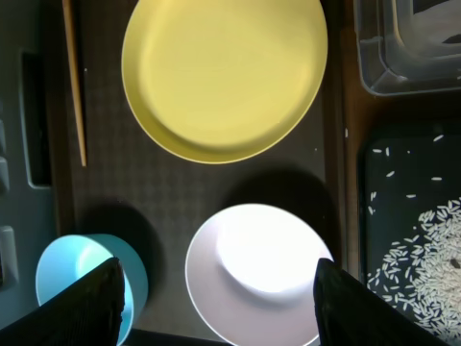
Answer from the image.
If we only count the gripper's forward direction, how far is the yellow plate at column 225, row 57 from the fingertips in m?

0.227 m

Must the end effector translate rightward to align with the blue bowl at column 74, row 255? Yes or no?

no

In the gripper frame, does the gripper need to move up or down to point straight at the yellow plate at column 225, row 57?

up

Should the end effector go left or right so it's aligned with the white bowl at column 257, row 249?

right

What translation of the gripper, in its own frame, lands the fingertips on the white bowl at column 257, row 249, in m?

right 0.038 m / down 0.111 m / forward 0.157 m

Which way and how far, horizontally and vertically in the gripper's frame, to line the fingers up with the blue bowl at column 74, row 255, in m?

left 0.156 m / down 0.153 m

